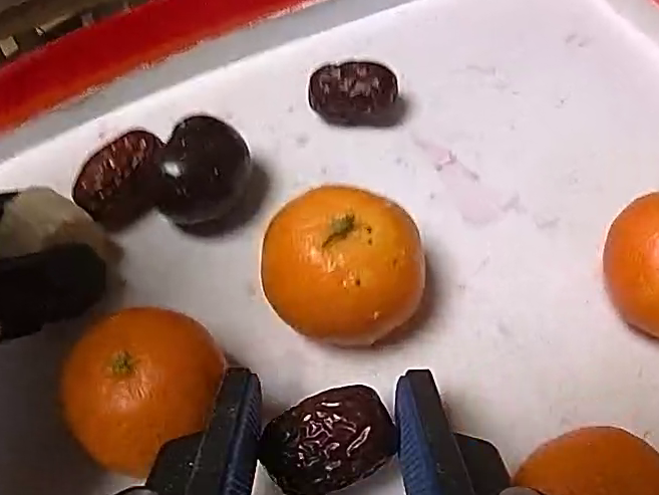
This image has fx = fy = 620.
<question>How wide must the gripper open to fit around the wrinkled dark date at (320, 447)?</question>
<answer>1 inch</answer>
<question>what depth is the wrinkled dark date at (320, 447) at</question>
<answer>4 inches</answer>
